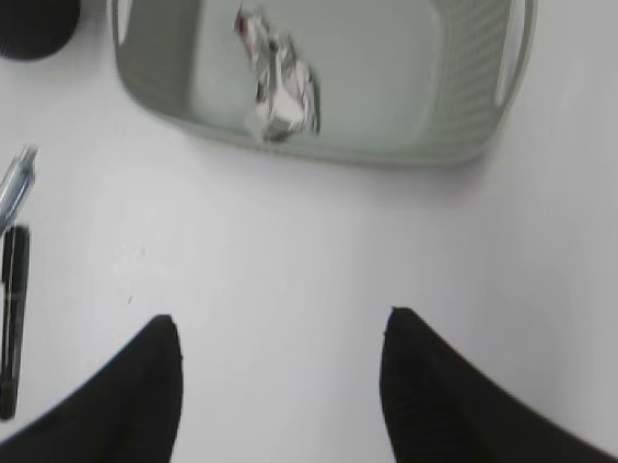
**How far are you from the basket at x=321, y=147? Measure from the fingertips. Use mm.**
From the end effector fingertips to the basket at x=321, y=147 it is 230 mm.

